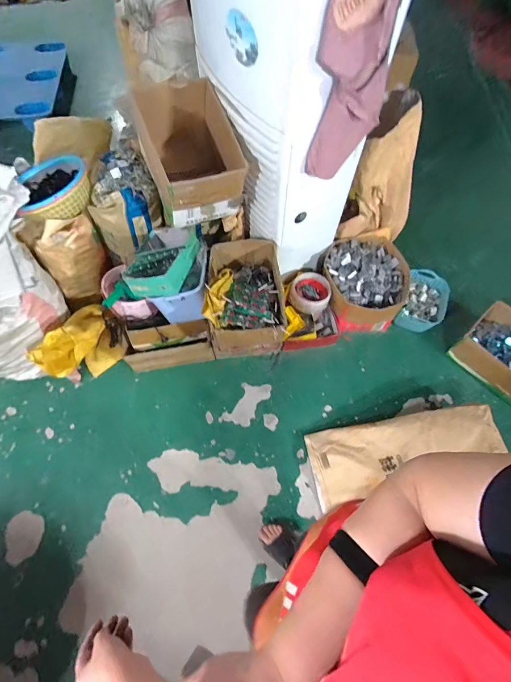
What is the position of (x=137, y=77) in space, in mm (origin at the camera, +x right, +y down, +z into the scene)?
(-651, -1458, 1793)

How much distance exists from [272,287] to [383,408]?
708mm

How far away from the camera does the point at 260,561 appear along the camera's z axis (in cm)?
114.4

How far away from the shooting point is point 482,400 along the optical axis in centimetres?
140.8

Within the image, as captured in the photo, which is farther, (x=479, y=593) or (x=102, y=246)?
(x=102, y=246)

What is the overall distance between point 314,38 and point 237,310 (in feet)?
2.407

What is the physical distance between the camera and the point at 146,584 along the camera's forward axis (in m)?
1.105

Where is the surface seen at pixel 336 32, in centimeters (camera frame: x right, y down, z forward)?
(17.3, -65.5, 68.9)

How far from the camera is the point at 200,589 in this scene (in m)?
1.089

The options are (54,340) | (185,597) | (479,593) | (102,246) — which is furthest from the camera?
(102,246)

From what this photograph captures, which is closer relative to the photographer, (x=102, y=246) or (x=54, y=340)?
(x=54, y=340)

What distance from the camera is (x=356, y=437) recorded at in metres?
1.281

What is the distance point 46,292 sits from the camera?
1177 millimetres

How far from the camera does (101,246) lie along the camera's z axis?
138.4 cm

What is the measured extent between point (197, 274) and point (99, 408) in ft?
2.367

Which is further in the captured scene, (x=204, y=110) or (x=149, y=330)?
(x=149, y=330)

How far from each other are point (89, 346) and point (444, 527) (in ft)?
3.872

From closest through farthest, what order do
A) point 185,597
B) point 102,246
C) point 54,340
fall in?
point 185,597 < point 54,340 < point 102,246

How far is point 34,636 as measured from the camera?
1078 millimetres

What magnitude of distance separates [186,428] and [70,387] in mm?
545

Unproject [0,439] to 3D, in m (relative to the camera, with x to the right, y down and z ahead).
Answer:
(-1.049, 0.406, 1.337)

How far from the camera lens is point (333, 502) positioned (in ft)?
3.952

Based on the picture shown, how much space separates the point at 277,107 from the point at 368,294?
79.6 cm
